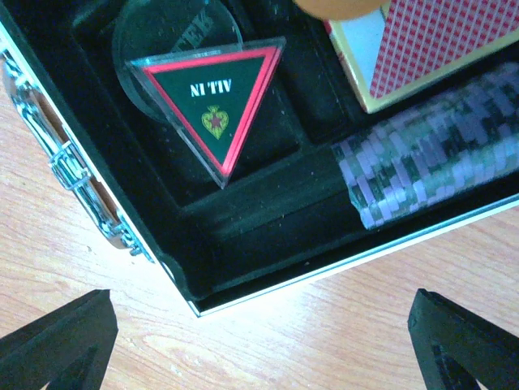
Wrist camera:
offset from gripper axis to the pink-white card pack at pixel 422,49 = right 59 mm and up 70 mm
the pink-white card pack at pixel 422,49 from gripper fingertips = 109 mm
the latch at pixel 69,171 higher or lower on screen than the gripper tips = higher
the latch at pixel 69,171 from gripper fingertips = 136 mm
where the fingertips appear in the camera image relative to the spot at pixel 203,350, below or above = above
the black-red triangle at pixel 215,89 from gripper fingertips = 94 mm
